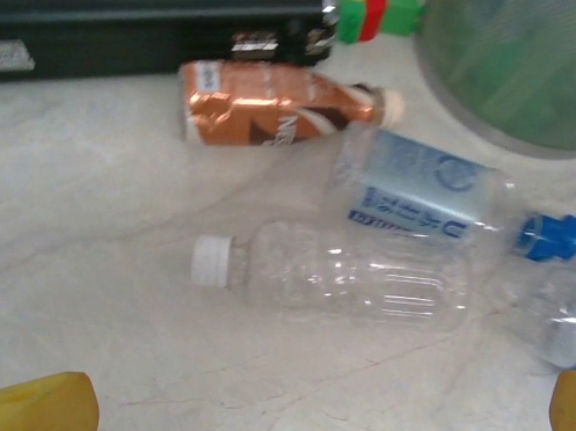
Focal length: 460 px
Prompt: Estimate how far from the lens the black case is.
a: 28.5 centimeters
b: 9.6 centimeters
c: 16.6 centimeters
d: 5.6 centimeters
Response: a

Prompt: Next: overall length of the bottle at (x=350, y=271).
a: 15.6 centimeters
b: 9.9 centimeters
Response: a

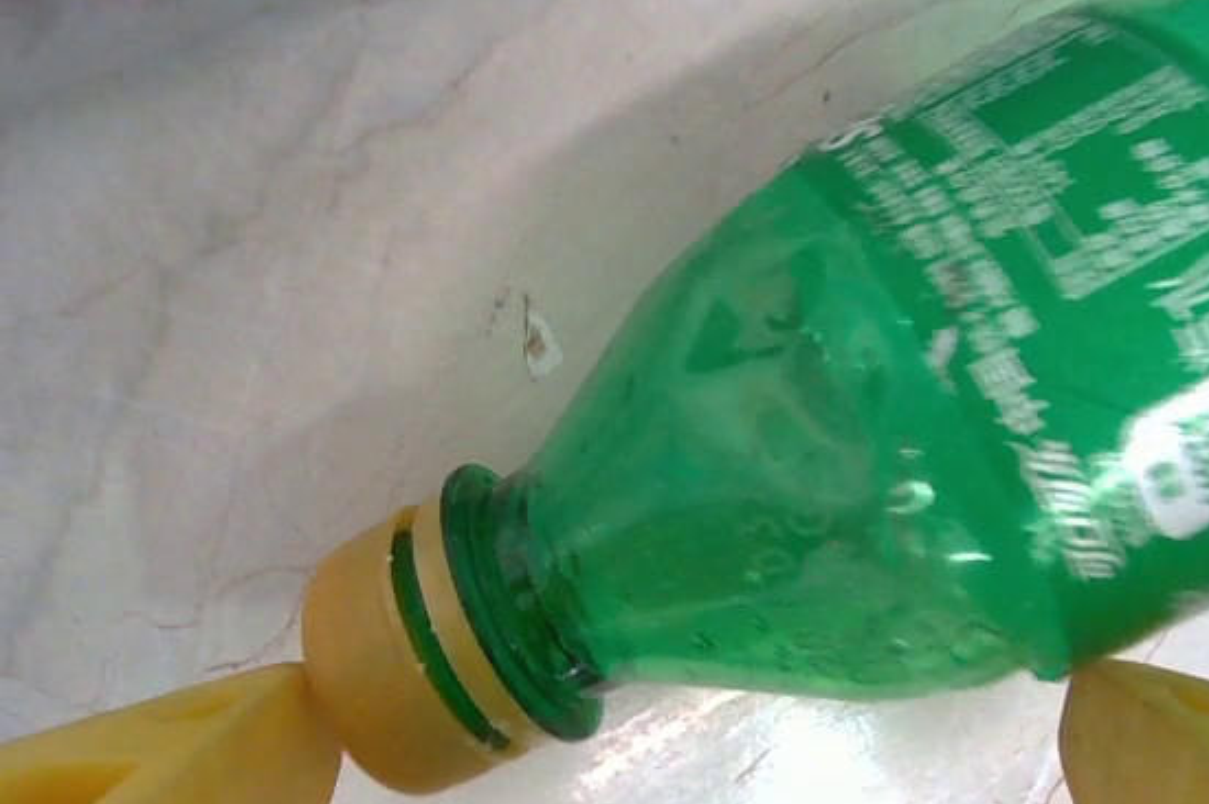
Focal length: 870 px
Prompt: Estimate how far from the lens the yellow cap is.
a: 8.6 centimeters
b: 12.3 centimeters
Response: a

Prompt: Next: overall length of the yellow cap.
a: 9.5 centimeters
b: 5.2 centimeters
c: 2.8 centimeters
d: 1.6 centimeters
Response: c

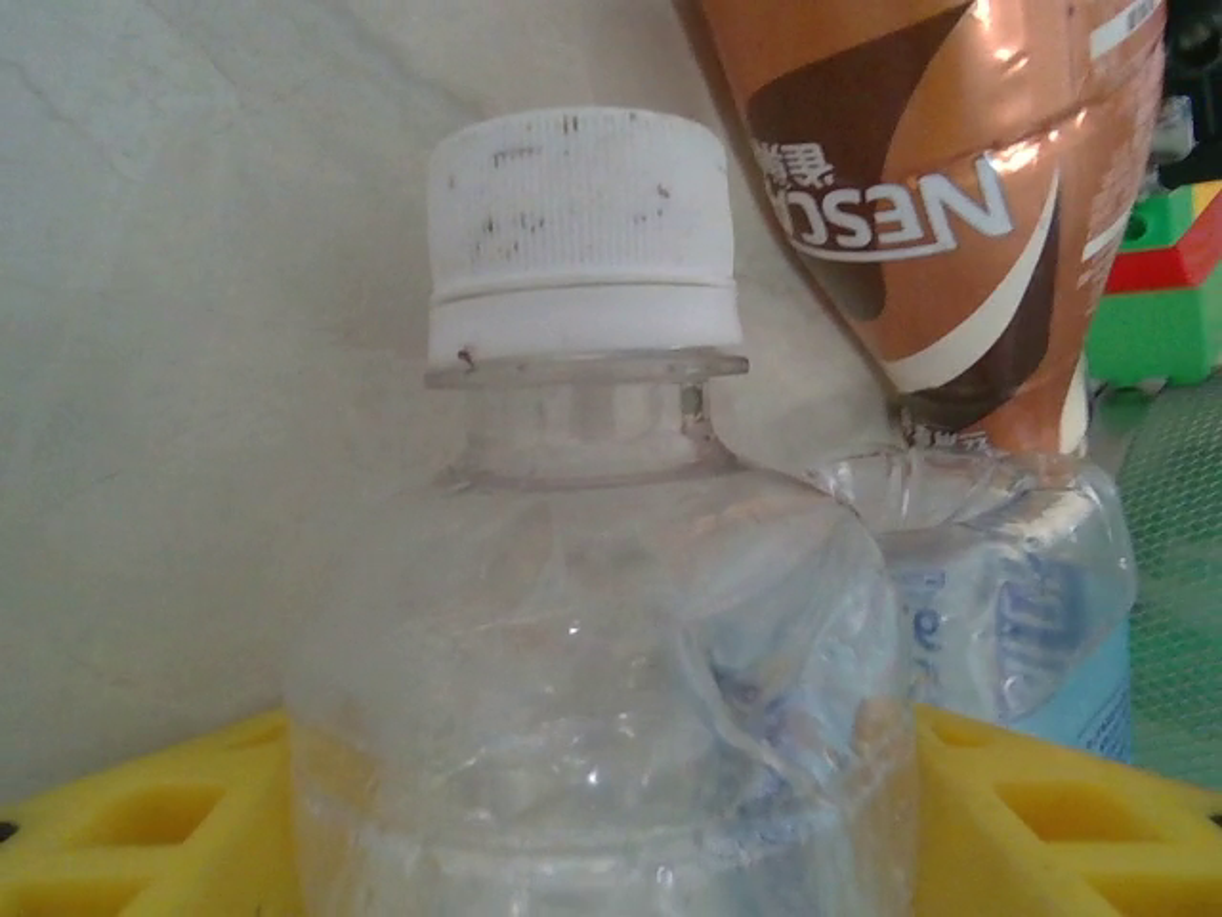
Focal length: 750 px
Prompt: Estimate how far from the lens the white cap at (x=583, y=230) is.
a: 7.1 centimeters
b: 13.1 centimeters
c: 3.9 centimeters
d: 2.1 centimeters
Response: a

